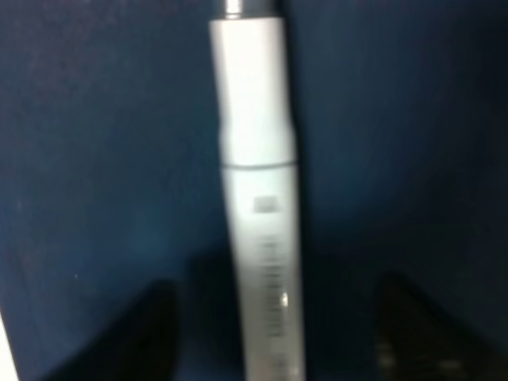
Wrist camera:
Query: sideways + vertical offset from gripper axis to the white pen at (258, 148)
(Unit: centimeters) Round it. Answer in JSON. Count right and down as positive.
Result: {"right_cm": 0, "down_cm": -4}
